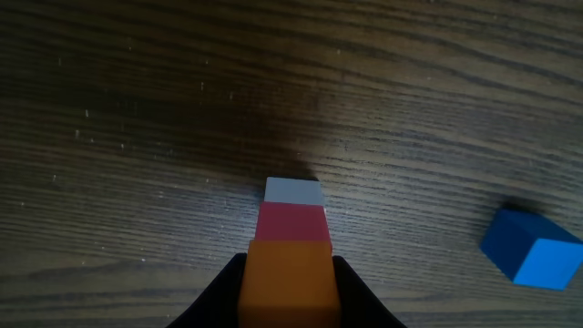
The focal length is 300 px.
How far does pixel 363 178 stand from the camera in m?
0.14

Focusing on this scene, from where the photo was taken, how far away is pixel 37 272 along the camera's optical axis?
16.2 cm

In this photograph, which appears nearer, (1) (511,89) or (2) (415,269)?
(1) (511,89)

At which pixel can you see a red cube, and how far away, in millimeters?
(292, 221), 106 millimeters

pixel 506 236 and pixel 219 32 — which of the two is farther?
pixel 506 236

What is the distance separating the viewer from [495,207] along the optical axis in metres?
0.15

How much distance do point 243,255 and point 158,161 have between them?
2.86 inches

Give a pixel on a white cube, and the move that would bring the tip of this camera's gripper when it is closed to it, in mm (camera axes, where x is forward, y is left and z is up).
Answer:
(293, 191), offset (35, -4, 24)

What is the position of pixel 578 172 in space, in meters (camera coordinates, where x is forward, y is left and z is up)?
(0.147, -0.147, -0.004)

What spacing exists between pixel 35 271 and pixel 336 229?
167 mm

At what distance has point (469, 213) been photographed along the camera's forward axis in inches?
6.06

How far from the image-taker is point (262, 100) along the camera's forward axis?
0.13m

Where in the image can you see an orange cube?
(290, 271)

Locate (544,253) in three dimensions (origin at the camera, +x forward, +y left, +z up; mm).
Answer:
(131, -116, -40)

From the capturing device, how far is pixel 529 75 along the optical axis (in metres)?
0.13

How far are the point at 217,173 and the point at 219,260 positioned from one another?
0.05 meters

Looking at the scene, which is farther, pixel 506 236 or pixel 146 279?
pixel 146 279

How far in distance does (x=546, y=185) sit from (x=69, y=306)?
0.27 m

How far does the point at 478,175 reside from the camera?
0.15 m

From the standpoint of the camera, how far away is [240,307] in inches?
2.90
